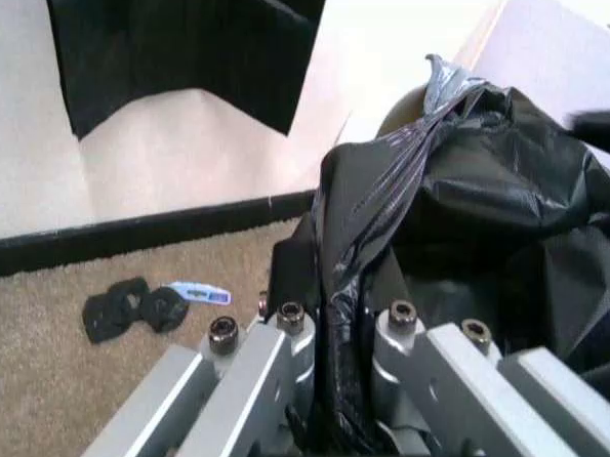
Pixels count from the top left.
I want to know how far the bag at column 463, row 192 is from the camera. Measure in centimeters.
13.6 centimeters
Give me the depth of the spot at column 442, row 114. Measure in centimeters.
14.4 centimeters
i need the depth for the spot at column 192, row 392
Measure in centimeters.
7.2 centimeters
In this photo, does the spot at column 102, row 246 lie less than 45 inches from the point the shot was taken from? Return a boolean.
true
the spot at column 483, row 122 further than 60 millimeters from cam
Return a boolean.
true
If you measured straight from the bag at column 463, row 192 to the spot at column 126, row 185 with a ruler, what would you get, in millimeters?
460 millimeters
